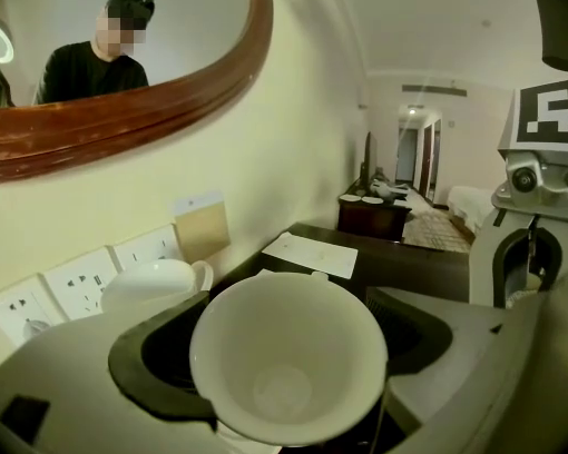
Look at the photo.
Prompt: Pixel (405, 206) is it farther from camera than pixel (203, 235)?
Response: yep

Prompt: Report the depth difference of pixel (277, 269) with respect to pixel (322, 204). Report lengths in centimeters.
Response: -47.8 centimeters

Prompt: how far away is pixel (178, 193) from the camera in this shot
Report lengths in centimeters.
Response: 22.8 centimeters

